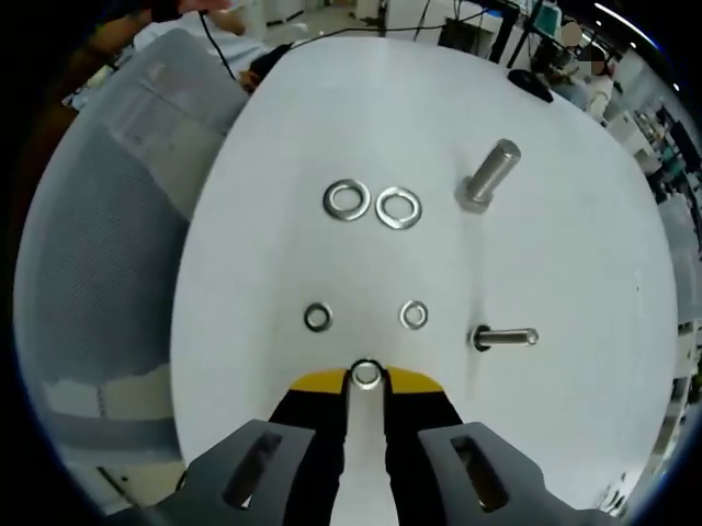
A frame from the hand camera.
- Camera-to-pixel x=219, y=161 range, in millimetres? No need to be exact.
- 186 mm
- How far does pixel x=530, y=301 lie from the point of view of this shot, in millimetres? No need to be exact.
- 149 mm
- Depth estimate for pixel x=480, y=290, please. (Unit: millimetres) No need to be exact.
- 152 mm
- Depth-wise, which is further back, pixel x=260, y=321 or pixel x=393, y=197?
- Pixel x=393, y=197
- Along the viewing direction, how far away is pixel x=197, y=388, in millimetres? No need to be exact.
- 131 mm
